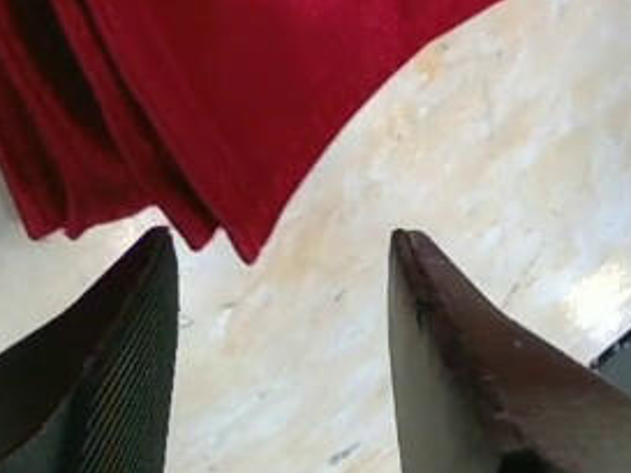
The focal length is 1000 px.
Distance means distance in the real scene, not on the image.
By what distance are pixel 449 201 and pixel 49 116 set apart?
124mm

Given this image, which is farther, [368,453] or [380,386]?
[368,453]

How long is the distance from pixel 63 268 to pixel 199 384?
5.9 centimetres

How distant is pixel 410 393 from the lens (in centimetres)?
12.6

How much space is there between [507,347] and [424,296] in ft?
0.057

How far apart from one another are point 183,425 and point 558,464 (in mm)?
160

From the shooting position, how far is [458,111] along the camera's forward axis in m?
0.216

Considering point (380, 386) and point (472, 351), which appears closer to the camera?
point (472, 351)

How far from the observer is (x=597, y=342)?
15.14 inches

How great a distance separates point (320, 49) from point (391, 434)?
0.164 meters

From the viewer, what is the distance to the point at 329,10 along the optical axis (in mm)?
161

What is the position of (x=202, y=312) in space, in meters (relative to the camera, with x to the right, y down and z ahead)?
(-0.022, 0.015, 0.198)

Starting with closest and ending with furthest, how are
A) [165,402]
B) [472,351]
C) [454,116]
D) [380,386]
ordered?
[472,351]
[165,402]
[454,116]
[380,386]

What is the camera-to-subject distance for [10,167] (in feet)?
0.454

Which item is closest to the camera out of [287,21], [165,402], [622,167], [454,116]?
[165,402]

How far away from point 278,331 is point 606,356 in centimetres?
21.7

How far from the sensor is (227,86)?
0.507 ft

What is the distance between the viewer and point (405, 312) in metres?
0.128

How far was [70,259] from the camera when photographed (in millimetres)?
163

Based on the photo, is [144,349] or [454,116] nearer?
[144,349]

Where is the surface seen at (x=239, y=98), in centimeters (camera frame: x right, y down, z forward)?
(-1.2, -2.2, 15.7)

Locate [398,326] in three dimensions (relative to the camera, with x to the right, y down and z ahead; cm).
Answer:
(1.1, 1.2, 13.7)

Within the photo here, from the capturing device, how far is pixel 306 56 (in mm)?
163
